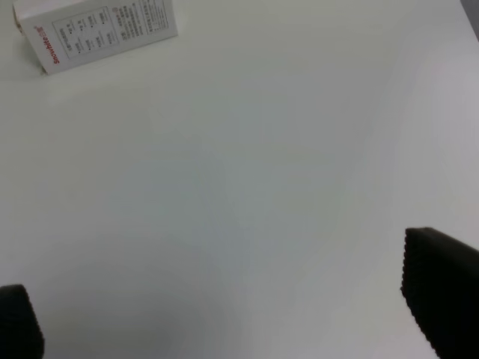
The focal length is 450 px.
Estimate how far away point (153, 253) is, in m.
0.344
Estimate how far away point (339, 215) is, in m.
0.352
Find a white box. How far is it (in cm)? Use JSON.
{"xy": [70, 34], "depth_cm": 41.8}
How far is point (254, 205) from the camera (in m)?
0.361
